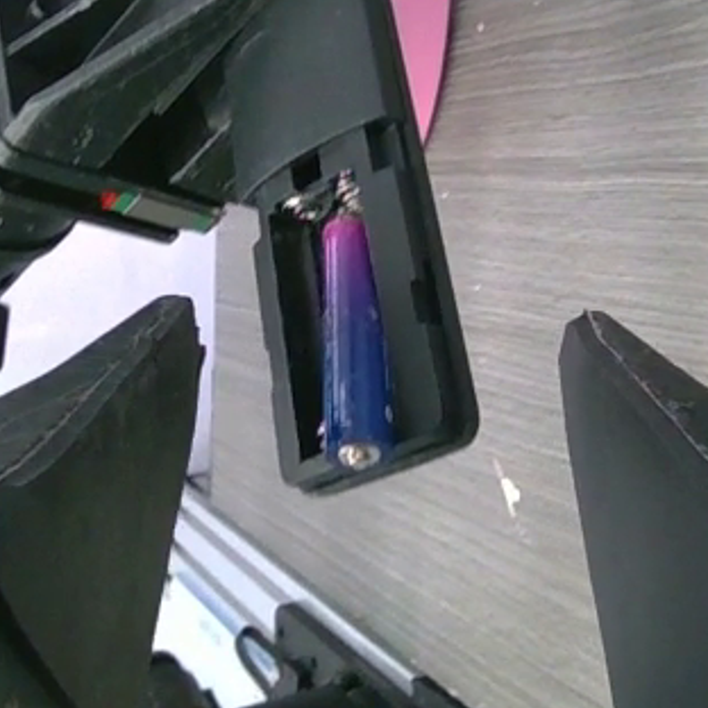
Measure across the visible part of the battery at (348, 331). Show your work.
Real size ≈ 4.3 cm
Opposite edges: (340, 212), (359, 470)
Size in the image = √((359 − 340)² + (470 − 212)²) = 259 px
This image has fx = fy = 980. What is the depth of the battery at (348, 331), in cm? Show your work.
Depth = focal length × real size ÷ size in the image = 980 × 4.3 ÷ 259 = 16.3 cm
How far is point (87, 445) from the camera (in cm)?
9.7
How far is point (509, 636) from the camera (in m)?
0.389
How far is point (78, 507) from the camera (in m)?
0.094
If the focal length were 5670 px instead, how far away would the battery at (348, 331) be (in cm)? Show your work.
Depth = focal length × real size ÷ size in the image = 5670 × 4.3 ÷ 259 = 94.1 cm
